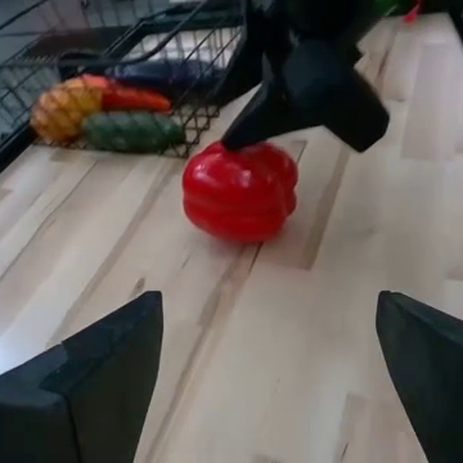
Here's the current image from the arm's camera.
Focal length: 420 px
how wide would u say the pepper is
(Unit: inches)

Approx. 3.3 inches.

Estimate depth: the pepper. (Unit: inches)

Approx. 11.6 inches.

